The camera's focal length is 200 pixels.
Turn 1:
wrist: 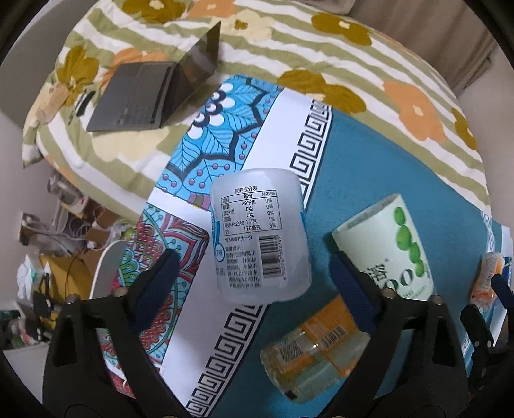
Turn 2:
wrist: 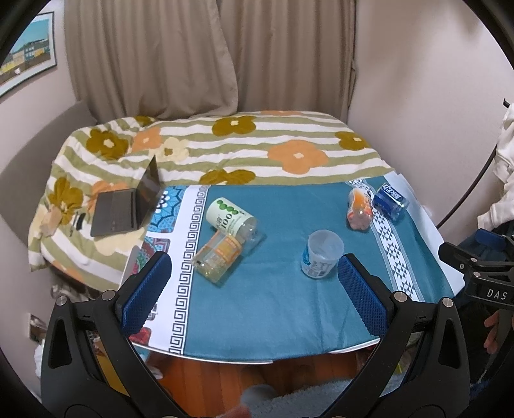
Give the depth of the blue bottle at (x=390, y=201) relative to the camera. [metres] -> 0.400
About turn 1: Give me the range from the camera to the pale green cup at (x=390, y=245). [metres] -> 0.100
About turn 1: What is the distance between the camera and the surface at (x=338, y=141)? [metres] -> 0.185
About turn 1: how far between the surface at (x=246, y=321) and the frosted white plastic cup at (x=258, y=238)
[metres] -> 0.090
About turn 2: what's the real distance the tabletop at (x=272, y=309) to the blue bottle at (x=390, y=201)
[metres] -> 0.361
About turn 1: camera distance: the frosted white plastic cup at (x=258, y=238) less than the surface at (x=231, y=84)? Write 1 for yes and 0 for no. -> 1
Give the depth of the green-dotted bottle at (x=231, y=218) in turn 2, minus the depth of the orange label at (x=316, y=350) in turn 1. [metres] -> 0.273
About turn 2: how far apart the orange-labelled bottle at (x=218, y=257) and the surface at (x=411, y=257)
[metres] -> 0.425
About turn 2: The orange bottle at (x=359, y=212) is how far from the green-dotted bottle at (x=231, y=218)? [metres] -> 0.266
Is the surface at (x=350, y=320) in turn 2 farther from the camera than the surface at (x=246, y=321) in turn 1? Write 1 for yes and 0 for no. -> 1
